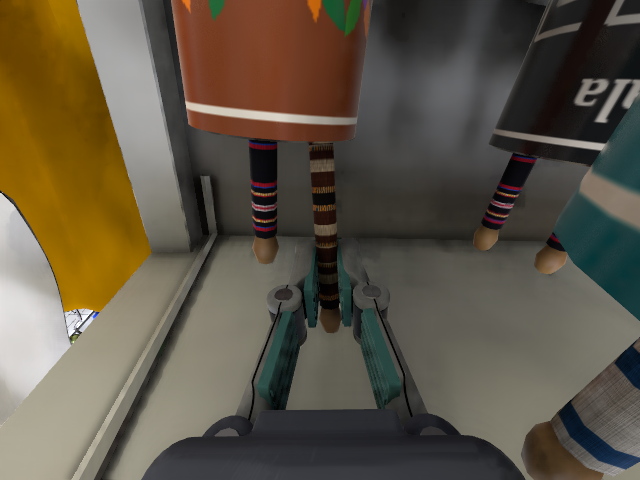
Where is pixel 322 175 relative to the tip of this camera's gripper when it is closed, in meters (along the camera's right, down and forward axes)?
(-0.003, -0.048, -0.019)

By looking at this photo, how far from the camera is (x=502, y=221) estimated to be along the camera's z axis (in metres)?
0.154

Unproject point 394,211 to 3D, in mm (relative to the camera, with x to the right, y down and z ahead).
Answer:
(94, -36, 307)

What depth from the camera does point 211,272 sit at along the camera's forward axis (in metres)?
0.232

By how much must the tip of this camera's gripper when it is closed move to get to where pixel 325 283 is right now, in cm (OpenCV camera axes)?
(-0.2, 0.7, -0.3)

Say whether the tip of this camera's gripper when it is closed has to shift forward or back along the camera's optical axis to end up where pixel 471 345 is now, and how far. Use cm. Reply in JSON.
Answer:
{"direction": "forward", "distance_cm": 4.9}

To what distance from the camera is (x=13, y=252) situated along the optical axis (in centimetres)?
14.6

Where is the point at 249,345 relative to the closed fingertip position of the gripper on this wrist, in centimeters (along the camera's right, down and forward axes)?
(-5.3, 5.6, 3.3)

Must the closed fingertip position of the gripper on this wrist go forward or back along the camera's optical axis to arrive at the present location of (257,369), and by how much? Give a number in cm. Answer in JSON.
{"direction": "back", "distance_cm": 6.1}

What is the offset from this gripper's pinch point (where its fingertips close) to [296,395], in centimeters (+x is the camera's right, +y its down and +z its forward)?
(-1.8, 7.4, 0.7)

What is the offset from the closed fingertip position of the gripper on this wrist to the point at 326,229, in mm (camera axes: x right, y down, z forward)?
(-1, -22, -12)

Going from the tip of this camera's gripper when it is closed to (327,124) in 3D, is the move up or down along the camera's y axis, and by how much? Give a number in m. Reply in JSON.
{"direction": "up", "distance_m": 0.060}

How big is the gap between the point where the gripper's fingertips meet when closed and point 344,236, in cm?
18.4

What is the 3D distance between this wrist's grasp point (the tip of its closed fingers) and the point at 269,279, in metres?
0.110

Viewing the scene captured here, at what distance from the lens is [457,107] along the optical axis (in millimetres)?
254

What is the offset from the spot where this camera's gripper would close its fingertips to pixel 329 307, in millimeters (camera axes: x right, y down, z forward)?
(1, 21, 1)

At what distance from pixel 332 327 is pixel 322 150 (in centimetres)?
9.5

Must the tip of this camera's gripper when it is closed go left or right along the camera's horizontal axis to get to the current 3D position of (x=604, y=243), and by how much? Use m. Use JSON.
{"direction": "right", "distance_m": 0.024}
